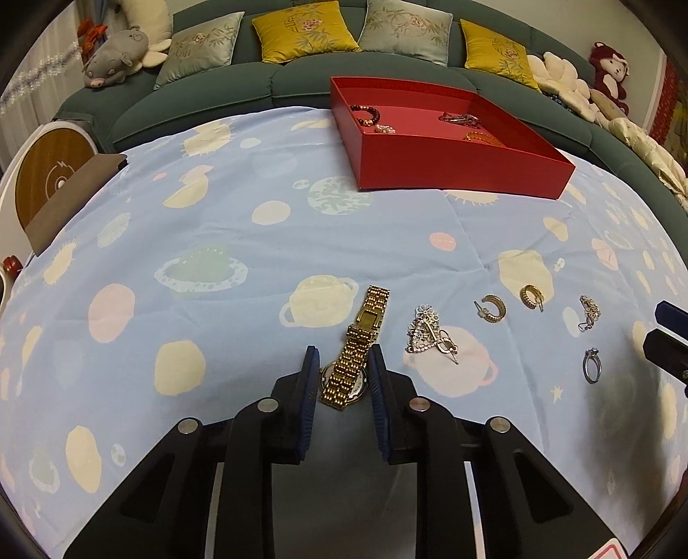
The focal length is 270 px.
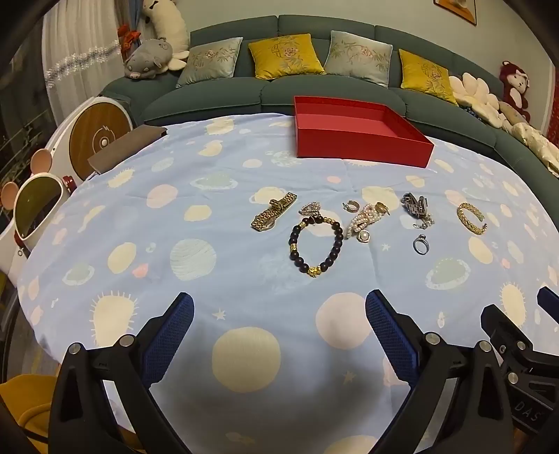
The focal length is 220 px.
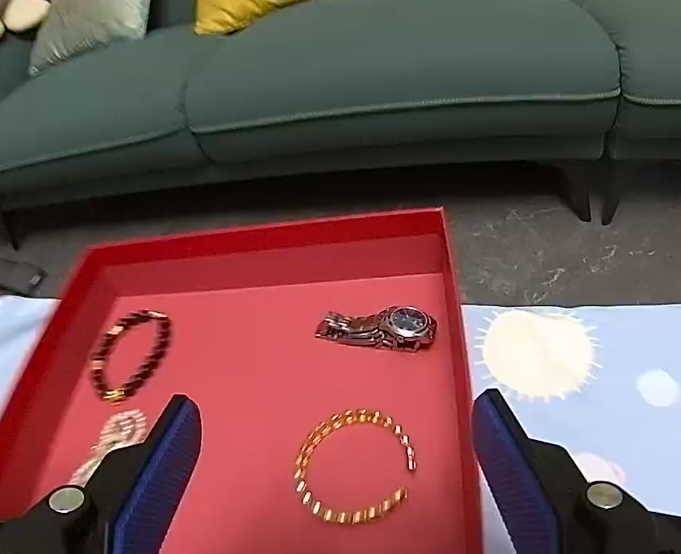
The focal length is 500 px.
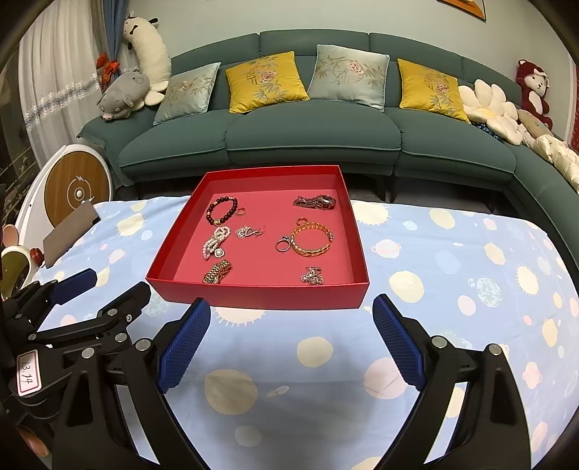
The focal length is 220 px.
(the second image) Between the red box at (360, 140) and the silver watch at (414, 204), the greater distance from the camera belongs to the red box.
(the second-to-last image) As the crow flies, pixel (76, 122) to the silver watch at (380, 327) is 83.7 cm.
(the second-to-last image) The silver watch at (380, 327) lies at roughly 26.6 cm from the camera.
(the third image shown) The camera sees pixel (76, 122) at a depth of 82.8 cm.
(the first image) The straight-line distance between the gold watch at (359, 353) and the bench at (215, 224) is 14.4 cm.
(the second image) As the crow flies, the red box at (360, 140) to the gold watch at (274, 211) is 18.3 cm.
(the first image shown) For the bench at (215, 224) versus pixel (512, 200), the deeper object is pixel (512, 200).
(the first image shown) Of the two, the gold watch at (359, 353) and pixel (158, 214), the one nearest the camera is the gold watch at (359, 353).
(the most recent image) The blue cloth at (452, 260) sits 25.5 cm from the camera.
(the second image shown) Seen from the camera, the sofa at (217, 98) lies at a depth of 87.8 cm.
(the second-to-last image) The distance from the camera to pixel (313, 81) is 71.4 cm.
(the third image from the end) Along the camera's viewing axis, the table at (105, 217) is 25.1 cm out.
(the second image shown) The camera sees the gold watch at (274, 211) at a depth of 23.9 cm.
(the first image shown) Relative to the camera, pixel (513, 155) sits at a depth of 17.6 cm.
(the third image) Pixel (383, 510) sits 20.3 cm from the camera.
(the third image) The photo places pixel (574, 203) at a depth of 88.5 cm.
